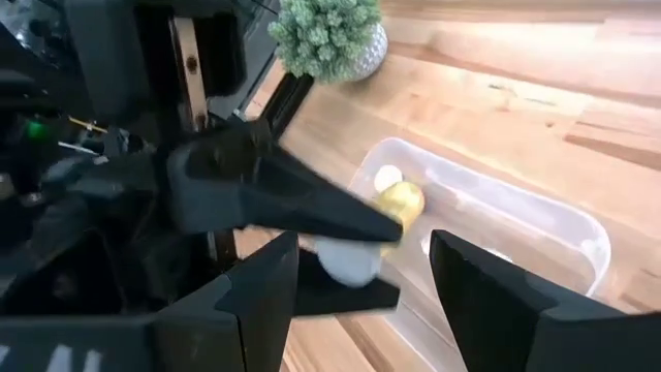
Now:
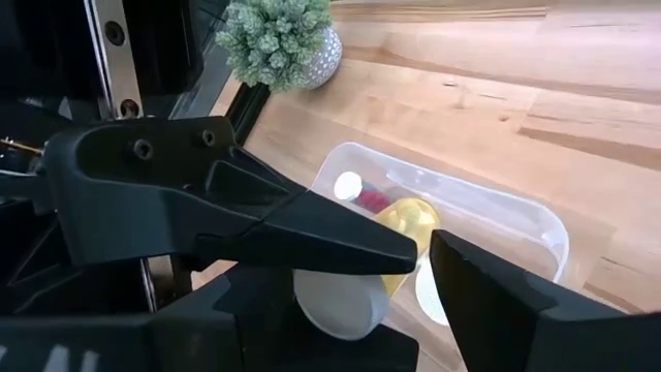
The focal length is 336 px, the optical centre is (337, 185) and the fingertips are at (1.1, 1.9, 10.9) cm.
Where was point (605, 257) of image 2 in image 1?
[646, 270]
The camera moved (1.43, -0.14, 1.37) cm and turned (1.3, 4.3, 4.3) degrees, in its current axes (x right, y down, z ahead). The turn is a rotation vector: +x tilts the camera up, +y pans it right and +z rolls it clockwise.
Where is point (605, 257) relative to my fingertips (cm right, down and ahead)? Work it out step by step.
In image 1: (646, 270)
Lens distortion: small
Without the rotation = (646, 270) rotated by (-1.3, -4.3, -4.3) degrees = (609, 251)
Shift in y = 251 - 257 = -6 px, too small to triangulate
Depth ~ 21.7 cm
Right of the camera ~ 17.6 cm
Down from the camera ~ 4.7 cm
From the fingertips = (right, down, depth) - fingertips = (17.6, 4.7, 21.7) - (1.1, 1.9, 10.9) = (16.5, 2.8, 10.8) cm
Between the fingers? no
